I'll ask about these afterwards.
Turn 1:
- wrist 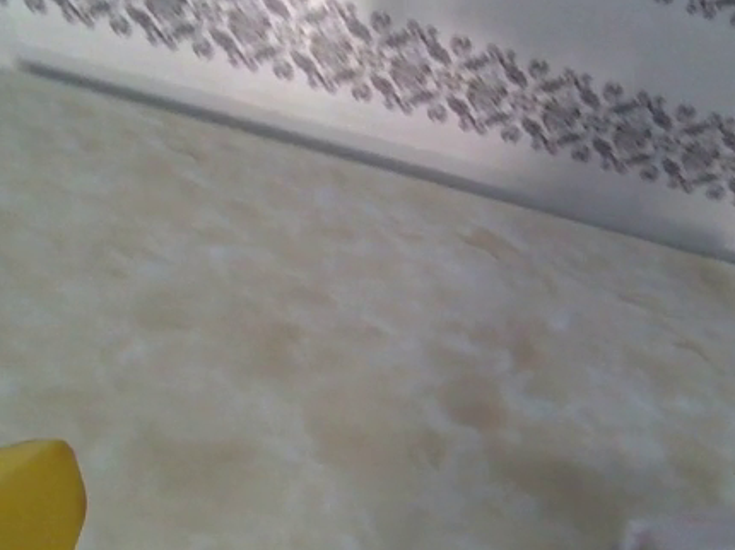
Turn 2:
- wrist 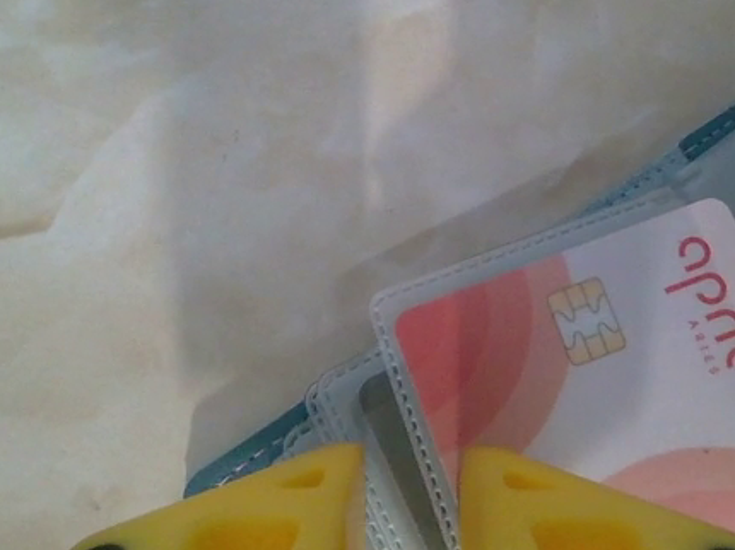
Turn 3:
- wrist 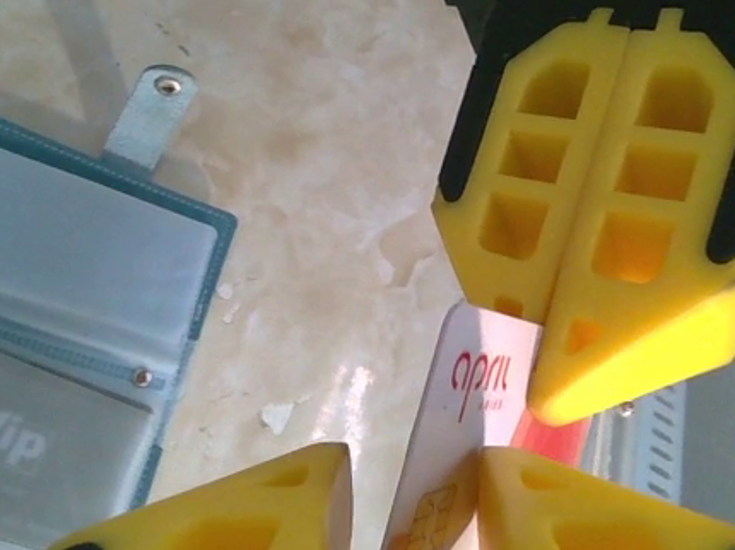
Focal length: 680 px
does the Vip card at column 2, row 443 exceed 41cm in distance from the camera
No.

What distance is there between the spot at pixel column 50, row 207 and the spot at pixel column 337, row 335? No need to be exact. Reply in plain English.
The distance separating the spot at pixel column 50, row 207 and the spot at pixel column 337, row 335 is roughly 13cm.

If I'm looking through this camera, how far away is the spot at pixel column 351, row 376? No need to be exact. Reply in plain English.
The spot at pixel column 351, row 376 lies at roughly 31cm from the camera.

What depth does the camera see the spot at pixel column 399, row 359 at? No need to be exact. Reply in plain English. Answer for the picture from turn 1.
The image puts the spot at pixel column 399, row 359 at a depth of 38cm.

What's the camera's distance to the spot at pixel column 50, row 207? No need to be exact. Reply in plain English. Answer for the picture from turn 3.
The camera is separated from the spot at pixel column 50, row 207 by 26cm.

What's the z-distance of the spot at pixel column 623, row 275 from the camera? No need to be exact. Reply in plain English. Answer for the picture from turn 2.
The camera is separated from the spot at pixel column 623, row 275 by 10cm.

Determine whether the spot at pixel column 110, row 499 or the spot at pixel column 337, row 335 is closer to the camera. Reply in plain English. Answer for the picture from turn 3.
Weighing the spot at pixel column 110, row 499 against the spot at pixel column 337, row 335 for camera distance, the nearer is the spot at pixel column 110, row 499.

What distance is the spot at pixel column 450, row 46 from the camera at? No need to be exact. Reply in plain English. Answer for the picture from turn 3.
As far as I can tell, the spot at pixel column 450, row 46 is 42cm from the camera.

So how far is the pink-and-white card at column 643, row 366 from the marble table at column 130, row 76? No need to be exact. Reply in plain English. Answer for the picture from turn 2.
The direct distance between the pink-and-white card at column 643, row 366 and the marble table at column 130, row 76 works out to 9cm.

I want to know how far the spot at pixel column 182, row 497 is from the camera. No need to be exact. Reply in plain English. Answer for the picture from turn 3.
In camera coordinates, the spot at pixel column 182, row 497 has a depth of 8cm.

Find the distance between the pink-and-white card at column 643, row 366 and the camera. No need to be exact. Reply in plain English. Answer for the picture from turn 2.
The distance from the camera to the pink-and-white card at column 643, row 366 comes out to 10cm.

